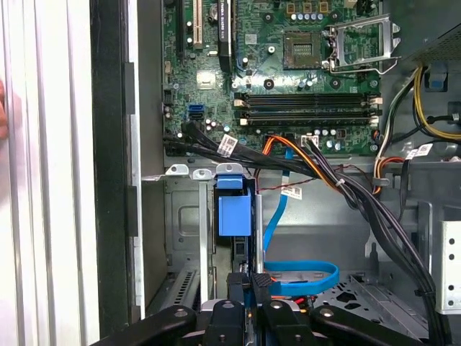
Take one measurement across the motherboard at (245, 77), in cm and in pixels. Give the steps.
Actual size ≈ 24.5 cm
Endpoints: (163, 77), (378, 77)
Size in pixels = 378 − 163 = 215 px
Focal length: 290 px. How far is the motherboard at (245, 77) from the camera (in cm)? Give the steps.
Distance = focal length × actual size / size in pixels = 290 × 24.5 / 215 = 33.0 cm
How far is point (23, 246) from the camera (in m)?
0.356
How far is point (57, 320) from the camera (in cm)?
35.7
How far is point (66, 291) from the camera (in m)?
0.356
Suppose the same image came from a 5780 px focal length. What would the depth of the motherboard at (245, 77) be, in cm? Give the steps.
Distance = focal length × actual size / size in pixels = 5780 × 24.5 / 215 = 658.7 cm
